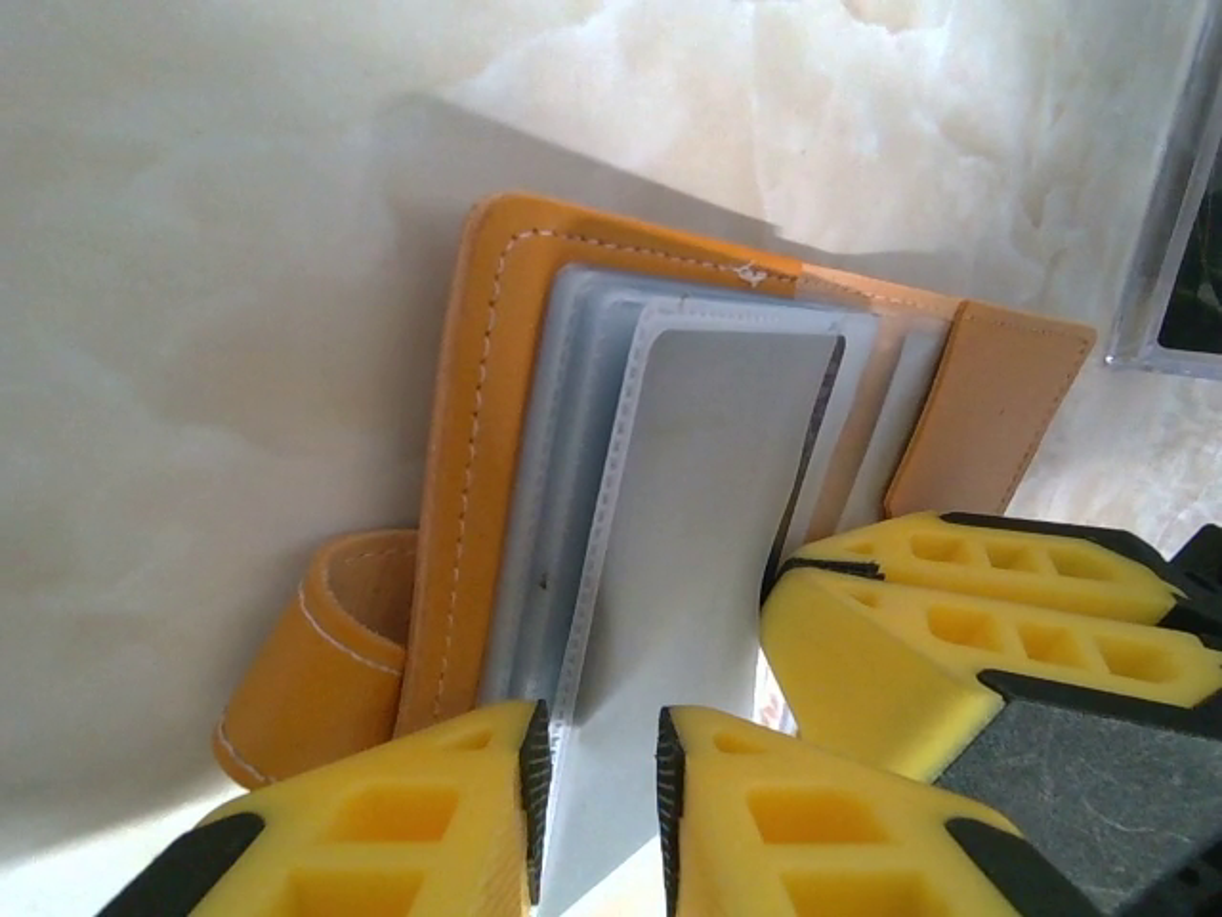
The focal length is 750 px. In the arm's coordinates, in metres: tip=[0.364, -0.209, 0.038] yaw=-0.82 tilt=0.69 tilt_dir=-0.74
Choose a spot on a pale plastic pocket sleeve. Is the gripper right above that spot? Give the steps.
Pale plastic pocket sleeve: pixel (697, 497)
Going straight down, the gripper lands at: (576, 714)
Offset right in the picture ≈ 0.022 m
Offset up in the picture ≈ 0.025 m
Picture right, in the arm's axes = (cos(yaw), sin(yaw)) = (cos(-0.82), sin(-0.82)) = (0.682, -0.731)
Picture up, in the arm's axes = (-sin(yaw), cos(yaw)) = (0.731, 0.682)
Move = offset right × picture right + offset up × picture up = 0.022 × (0.682, -0.731) + 0.025 × (0.731, 0.682) = (0.033, 0.001) m
Goal = tip + move = (0.364, -0.209) + (0.033, 0.001) = (0.397, -0.208) m
Distance to move = √(0.033² + 0.001²) = 0.033 m
Lined up (within 0.02 m)? 0.033 ≥ 0.02, so no
